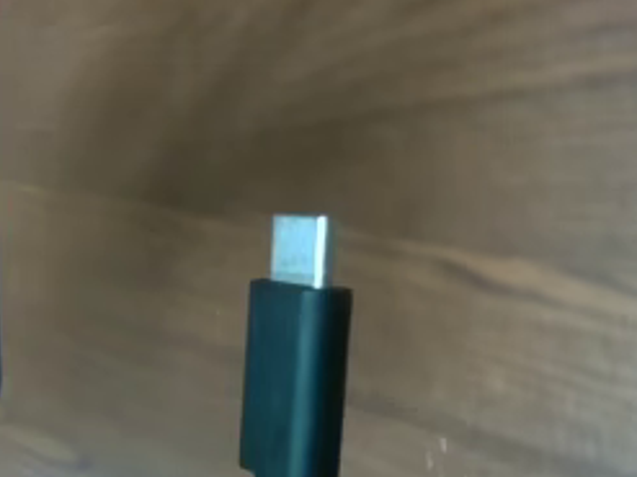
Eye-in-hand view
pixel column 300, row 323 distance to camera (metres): 0.087
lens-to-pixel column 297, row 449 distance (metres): 0.086
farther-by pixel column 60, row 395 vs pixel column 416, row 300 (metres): 0.158
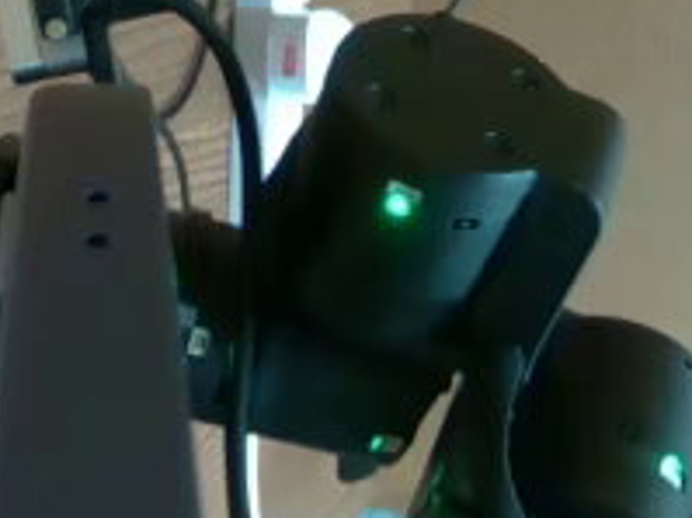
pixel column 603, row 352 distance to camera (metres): 0.323
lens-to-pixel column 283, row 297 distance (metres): 0.292
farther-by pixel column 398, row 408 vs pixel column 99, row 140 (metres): 0.189
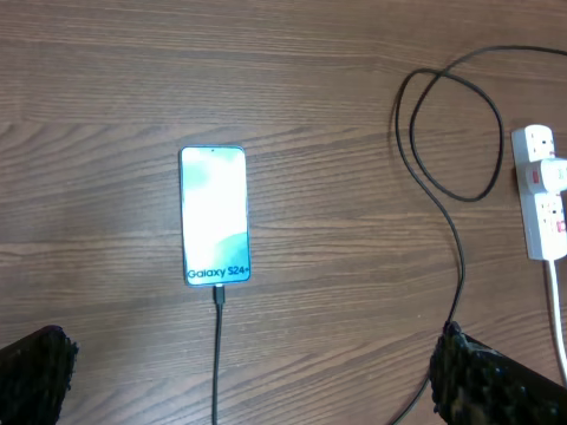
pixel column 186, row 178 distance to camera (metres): 0.431
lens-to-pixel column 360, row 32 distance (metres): 0.543
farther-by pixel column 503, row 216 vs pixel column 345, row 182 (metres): 0.098
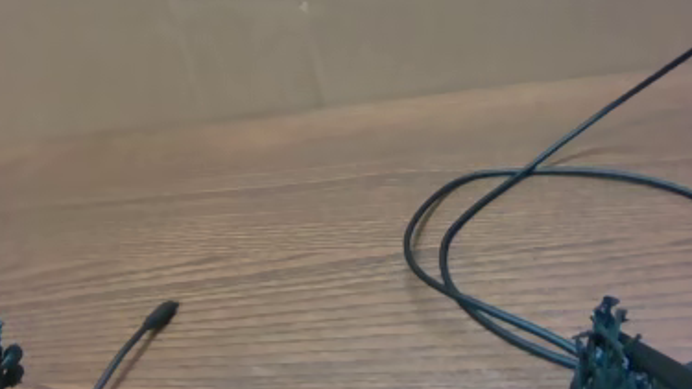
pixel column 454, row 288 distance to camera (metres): 0.377
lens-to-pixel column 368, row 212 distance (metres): 0.463
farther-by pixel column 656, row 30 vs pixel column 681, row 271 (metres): 0.207
